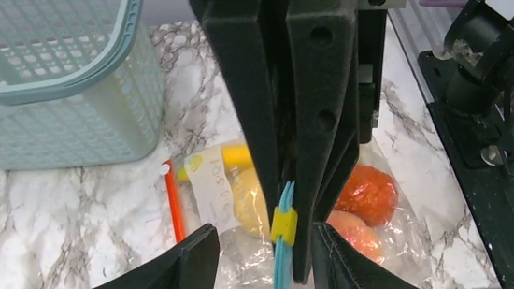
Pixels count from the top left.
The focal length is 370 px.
### In which lateral direction, left or right, does the teal plastic basket at pixel (47, 117) sit relative to the gripper?
Left.

### What forward advance puts the fingertips level with the teal plastic basket at pixel (47, 117)? (in meters)
About 0.210 metres.

